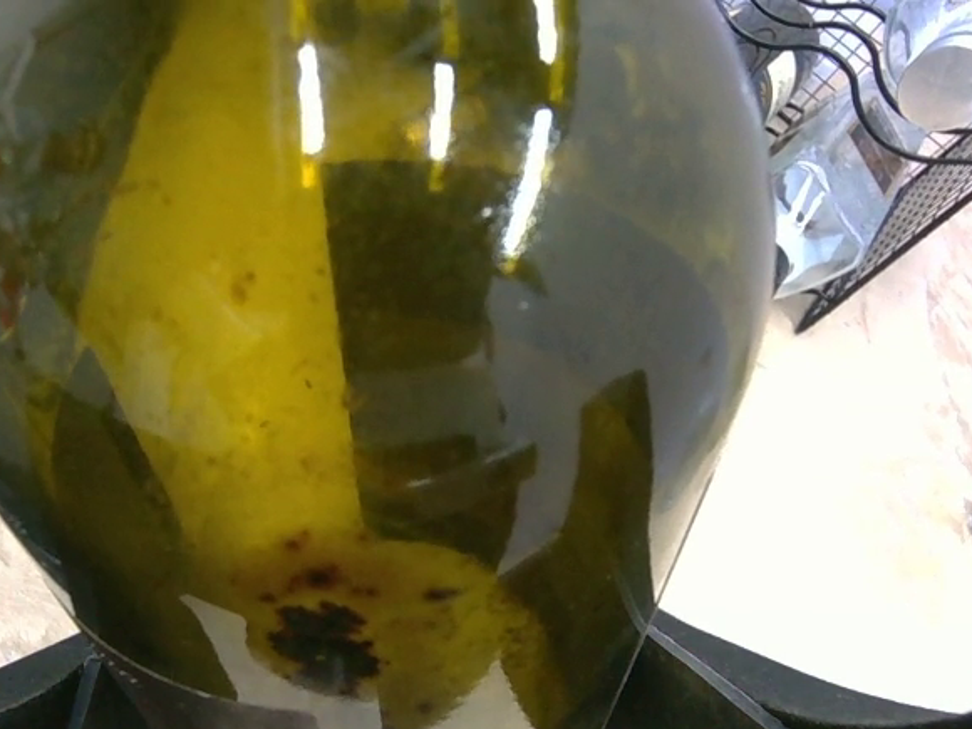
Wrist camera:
Gripper fingertips to the rack near (966, 158), straight line: more than 0.2 metres? Yes
which way would the gold-capped wine bottle have to go, left or right, to be in the middle of the frame horizontally? right
Does moving the rack near (966, 158) to where the gold-capped wine bottle is mean moving it farther from the camera or closer to the camera? closer
